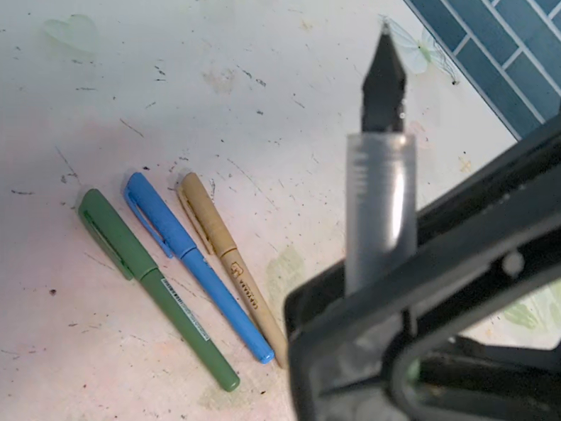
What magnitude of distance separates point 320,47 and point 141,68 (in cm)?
17.2

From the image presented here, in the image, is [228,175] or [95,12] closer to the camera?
[228,175]

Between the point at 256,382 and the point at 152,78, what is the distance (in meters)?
0.215

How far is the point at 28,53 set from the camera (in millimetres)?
346

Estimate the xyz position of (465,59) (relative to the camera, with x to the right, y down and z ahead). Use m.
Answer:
(0.250, -0.189, 0.609)

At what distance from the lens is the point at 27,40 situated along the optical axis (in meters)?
0.351

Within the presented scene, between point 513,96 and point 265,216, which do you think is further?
point 513,96

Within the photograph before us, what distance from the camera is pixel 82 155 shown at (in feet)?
1.067

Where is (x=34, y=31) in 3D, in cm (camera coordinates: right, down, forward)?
(-15.5, -10.9, 35.6)

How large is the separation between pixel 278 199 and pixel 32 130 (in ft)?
0.505

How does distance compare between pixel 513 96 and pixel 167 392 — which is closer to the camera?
pixel 167 392

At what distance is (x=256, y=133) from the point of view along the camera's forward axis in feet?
1.259

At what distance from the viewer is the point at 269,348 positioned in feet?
0.975

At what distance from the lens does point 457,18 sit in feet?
1.963

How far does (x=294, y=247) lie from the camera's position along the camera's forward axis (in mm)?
347

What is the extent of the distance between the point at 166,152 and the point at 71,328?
0.400 feet

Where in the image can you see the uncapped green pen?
(376, 208)

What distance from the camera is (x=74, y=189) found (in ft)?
1.026
